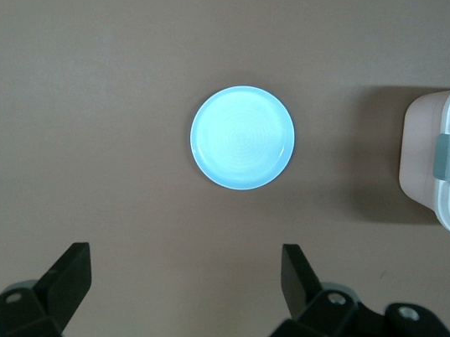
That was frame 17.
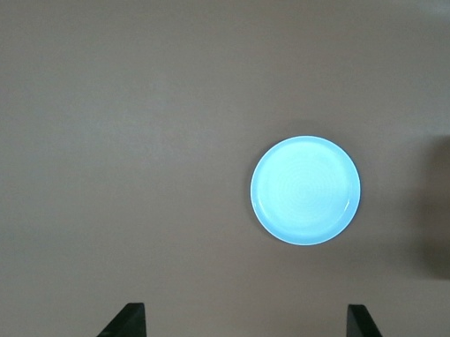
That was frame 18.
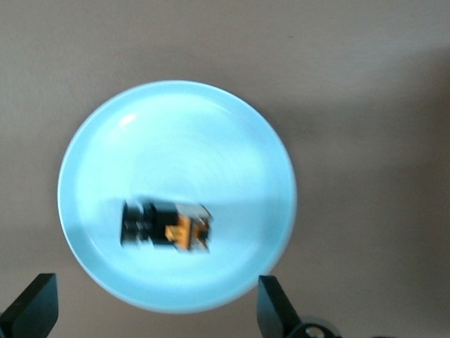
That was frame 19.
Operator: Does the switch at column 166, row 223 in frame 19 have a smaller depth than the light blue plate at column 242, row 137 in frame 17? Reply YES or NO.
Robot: YES
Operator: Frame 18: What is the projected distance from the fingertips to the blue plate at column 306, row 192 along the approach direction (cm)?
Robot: 43.3 centimeters
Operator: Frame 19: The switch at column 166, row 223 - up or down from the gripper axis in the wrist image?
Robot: up
